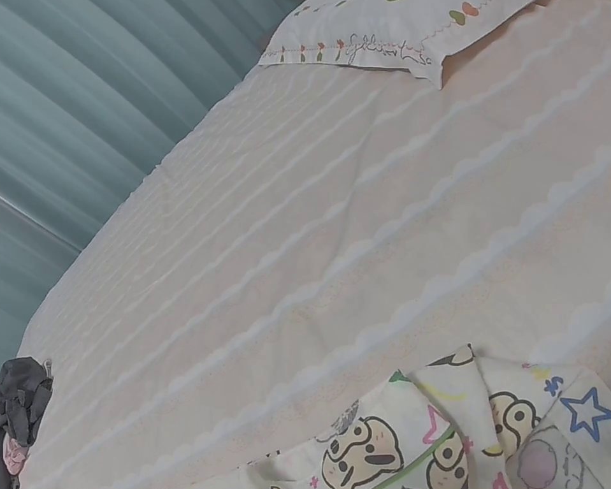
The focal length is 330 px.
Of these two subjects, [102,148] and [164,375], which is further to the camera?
[102,148]

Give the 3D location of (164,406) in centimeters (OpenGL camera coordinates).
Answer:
(-14.6, -16.6, -29.5)

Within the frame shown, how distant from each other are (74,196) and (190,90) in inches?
28.74

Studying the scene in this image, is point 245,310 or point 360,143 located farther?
point 360,143

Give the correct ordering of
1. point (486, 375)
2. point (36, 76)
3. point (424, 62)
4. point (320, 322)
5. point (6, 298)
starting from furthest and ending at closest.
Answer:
point (6, 298) > point (36, 76) > point (424, 62) > point (320, 322) > point (486, 375)

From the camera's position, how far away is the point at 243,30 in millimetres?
1372

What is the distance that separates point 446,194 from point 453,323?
4.64 inches

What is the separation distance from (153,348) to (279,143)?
1.216ft

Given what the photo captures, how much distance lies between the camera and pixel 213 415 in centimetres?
25.4

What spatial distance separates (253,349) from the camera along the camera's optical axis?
28.2 cm

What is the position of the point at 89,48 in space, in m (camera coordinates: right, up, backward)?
(-0.818, 0.866, -1.135)

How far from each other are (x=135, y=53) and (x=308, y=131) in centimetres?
118.0

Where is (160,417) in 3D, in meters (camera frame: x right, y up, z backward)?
(-0.148, -0.176, -0.287)

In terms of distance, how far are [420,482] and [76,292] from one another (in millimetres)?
1060

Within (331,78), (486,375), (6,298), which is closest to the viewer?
(486,375)

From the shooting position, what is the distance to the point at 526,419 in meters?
0.136

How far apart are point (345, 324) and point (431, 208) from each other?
0.120 metres

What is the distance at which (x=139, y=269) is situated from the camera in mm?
595

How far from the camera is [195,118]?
4.764 ft

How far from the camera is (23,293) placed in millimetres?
1436

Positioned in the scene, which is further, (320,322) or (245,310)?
(245,310)

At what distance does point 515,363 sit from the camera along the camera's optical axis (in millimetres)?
163

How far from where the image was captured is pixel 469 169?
0.281 meters
